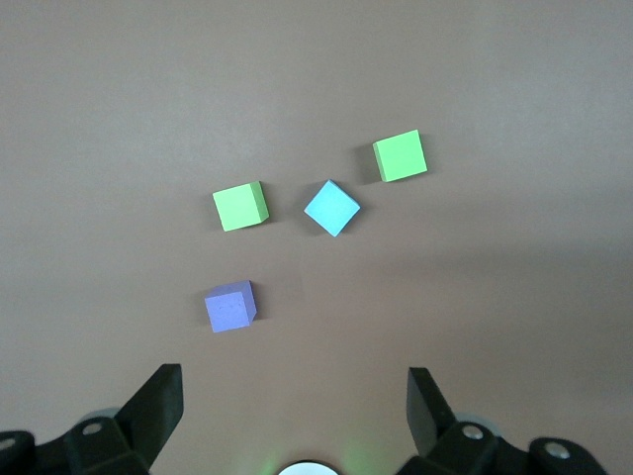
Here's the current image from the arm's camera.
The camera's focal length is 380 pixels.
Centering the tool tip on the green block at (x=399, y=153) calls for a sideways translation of 124 mm to the right.
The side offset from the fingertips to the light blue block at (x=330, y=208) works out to 26 mm to the right.
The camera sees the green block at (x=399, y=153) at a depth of 550 mm.
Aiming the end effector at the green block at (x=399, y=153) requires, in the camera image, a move up.
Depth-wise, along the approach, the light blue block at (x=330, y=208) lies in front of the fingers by 412 mm.
